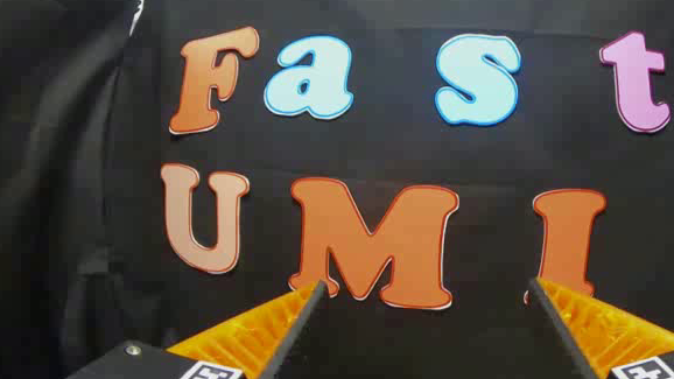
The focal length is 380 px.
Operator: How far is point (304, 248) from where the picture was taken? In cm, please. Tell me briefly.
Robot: Point (304, 248) is at a depth of 82 centimeters.
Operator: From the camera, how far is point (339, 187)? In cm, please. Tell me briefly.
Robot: Looking through the camera, point (339, 187) is about 78 centimeters away.
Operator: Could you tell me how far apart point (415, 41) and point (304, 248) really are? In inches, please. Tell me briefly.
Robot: Point (415, 41) and point (304, 248) sit about 22 inches from each other.
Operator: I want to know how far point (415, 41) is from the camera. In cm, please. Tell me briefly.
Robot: In camera coordinates, point (415, 41) has a depth of 73 centimeters.
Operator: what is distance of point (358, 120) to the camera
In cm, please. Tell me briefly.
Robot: From the lens, point (358, 120) is about 78 centimeters away.
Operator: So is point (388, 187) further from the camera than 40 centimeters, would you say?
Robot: yes
